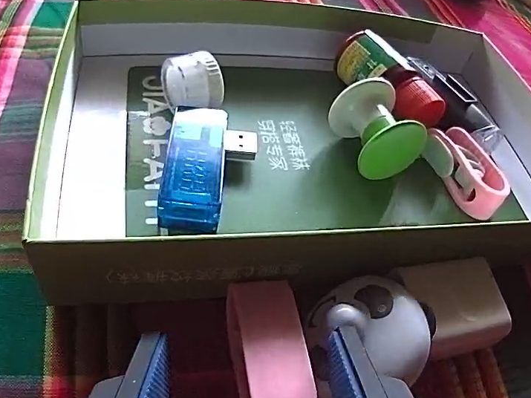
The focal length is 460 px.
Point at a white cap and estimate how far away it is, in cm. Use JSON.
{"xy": [194, 75], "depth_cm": 17.9}
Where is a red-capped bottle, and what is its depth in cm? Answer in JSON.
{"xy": [383, 65], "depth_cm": 20.0}
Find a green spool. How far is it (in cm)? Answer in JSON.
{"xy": [383, 131], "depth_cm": 16.7}
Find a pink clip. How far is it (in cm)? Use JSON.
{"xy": [473, 175], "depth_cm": 17.9}
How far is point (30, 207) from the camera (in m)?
0.115
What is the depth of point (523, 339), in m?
0.156
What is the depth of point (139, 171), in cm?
17.4
